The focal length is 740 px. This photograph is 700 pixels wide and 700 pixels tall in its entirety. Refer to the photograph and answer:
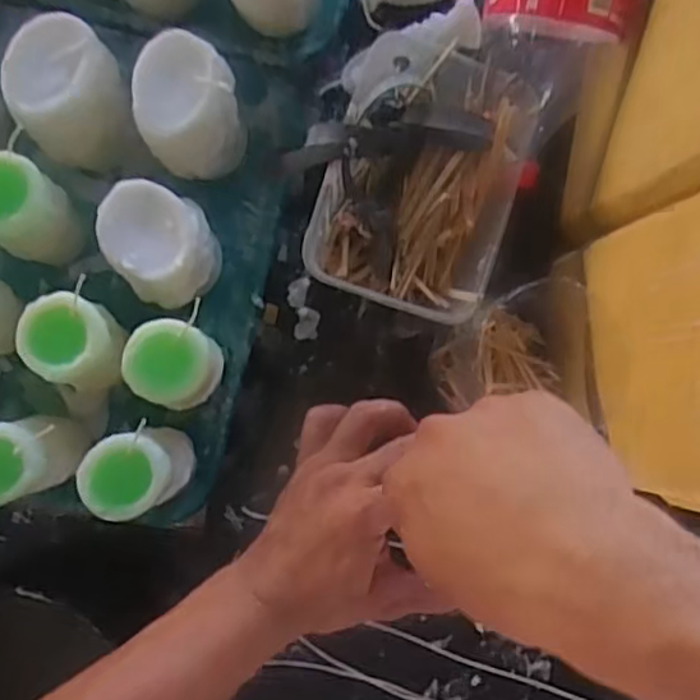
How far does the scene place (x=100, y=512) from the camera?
434mm

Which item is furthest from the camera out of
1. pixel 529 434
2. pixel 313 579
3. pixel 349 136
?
pixel 349 136

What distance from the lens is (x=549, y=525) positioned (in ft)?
0.824

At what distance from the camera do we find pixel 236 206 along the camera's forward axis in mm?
569

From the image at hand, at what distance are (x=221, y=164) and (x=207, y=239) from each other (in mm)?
76

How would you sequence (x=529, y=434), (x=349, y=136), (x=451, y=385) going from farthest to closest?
1. (x=451, y=385)
2. (x=349, y=136)
3. (x=529, y=434)

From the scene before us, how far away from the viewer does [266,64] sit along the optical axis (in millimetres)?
561

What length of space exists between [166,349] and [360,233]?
0.476ft

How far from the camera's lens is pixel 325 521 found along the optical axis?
0.413 meters

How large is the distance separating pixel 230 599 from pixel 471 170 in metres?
0.301

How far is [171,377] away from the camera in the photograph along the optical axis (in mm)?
448

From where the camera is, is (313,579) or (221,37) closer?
(313,579)

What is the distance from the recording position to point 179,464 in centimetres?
48.2

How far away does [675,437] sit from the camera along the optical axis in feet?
1.271

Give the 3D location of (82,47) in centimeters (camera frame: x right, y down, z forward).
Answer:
(-16.8, -19.0, 46.6)

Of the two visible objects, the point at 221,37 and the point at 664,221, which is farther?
the point at 221,37

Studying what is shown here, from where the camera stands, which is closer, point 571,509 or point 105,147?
point 571,509

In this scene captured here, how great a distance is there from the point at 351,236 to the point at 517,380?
150mm

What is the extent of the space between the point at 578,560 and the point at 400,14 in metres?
0.432

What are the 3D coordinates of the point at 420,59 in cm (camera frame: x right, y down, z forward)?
(4.7, -19.2, 49.0)

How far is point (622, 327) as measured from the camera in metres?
0.445

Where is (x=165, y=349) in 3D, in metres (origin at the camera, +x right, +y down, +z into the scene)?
(-0.111, 0.000, 0.444)

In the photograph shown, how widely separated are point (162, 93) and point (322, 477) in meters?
0.257
